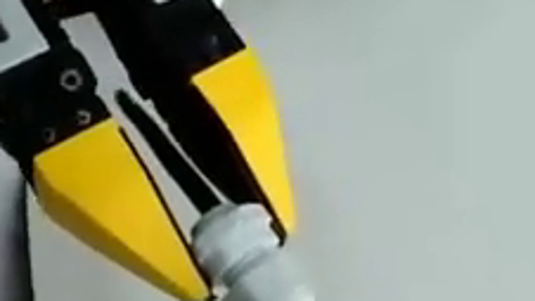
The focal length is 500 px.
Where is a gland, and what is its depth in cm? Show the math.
Position in the image: (252, 266)
Endpoints: (213, 292), (284, 249)
Apparent size = √((284 − 213)² + (292 − 249)²) = 83 px
Real size ≈ 2.0 cm
Distance from the camera = focal length × real size ÷ apparent size = 500 × 2.0 ÷ 83 = 12.0 cm
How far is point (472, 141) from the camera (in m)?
0.388
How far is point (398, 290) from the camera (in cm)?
29.1
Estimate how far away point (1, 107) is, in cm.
9.9
